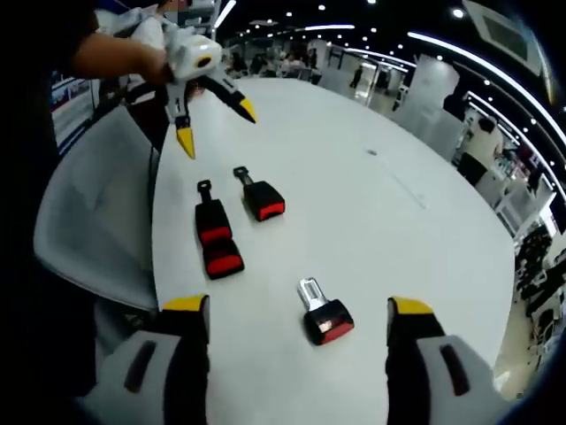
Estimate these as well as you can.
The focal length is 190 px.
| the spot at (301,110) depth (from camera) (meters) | 0.740 |
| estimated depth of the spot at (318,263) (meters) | 0.264 |
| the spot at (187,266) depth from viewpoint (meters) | 0.232 |
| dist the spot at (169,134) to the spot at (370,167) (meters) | 0.657 |
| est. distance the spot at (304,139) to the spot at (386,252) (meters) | 0.394 |
